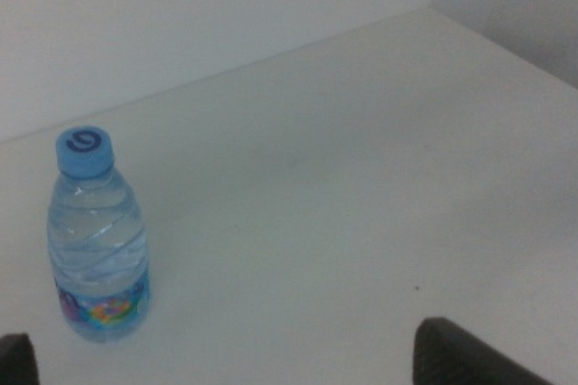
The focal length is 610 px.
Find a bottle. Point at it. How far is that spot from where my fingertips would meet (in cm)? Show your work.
Where the fingertips would meet: pixel (232, 373), depth: about 11.9 cm
Bottle: pixel (95, 230), depth: about 37.3 cm
Forward = object depth - fingertip depth = 37.3 - 11.9 = 25.4 cm
Right of the fingertips: about -7.4 cm
Down from the fingertips: about -2.0 cm
Distance = sqrt(forward^2 + right^2 + down^2) = sqrt(25.4^2 + (-7.4)^2 + (-2.0)^2) = 26.5 cm
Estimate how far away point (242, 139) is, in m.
0.668
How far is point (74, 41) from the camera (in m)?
0.592
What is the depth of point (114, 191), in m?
0.374
